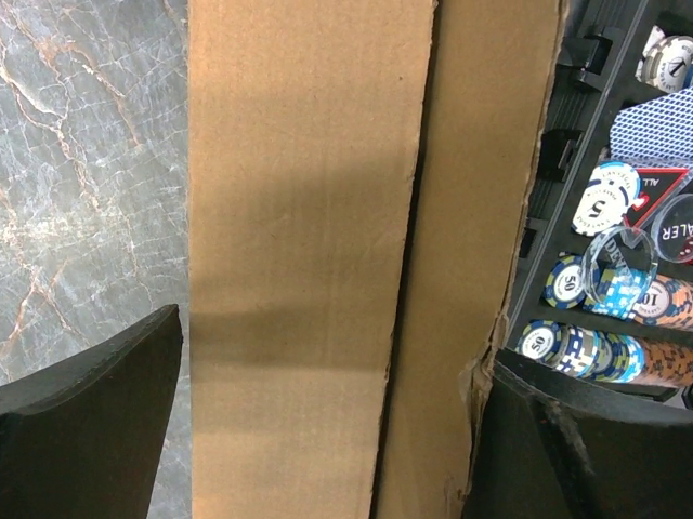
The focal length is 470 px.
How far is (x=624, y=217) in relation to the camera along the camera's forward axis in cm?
34.0

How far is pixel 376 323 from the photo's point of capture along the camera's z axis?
0.136 m

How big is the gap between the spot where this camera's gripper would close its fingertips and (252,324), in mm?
19

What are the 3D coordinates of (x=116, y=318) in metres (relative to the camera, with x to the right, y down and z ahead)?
(-0.154, 0.040, 0.299)

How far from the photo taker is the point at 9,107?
0.244m

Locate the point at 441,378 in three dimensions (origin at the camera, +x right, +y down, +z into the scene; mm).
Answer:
(24, 31, 122)

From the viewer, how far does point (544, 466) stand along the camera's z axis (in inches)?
2.87

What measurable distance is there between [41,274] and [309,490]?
227 mm

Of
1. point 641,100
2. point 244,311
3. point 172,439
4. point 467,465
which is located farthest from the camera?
point 172,439

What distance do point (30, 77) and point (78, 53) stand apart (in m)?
0.029

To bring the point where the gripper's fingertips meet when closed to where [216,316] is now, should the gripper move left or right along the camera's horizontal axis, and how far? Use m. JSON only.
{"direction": "left", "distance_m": 0.022}

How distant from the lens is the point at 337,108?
11.8cm

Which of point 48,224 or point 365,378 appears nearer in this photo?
point 365,378

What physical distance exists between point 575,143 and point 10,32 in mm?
337

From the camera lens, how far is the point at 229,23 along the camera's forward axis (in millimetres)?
110

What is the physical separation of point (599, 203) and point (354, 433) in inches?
10.51

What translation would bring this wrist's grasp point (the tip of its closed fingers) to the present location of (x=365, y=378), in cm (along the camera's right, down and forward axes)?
(2.1, 1.8, -0.8)

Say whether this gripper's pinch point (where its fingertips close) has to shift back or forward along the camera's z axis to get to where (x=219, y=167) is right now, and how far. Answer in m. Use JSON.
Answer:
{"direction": "back", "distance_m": 0.028}

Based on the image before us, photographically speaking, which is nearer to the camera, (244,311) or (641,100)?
(244,311)

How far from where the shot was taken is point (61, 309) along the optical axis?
285 millimetres

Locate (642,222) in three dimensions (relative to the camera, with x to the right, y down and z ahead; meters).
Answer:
(0.205, -0.026, 0.345)

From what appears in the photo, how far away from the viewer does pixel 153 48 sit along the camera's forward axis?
26.1 cm

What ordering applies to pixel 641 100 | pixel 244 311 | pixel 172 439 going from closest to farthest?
pixel 244 311 < pixel 641 100 < pixel 172 439

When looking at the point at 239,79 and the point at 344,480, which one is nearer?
the point at 239,79

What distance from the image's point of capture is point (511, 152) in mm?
89

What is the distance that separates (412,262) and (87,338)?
0.841 feet

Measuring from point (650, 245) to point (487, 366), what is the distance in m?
0.313
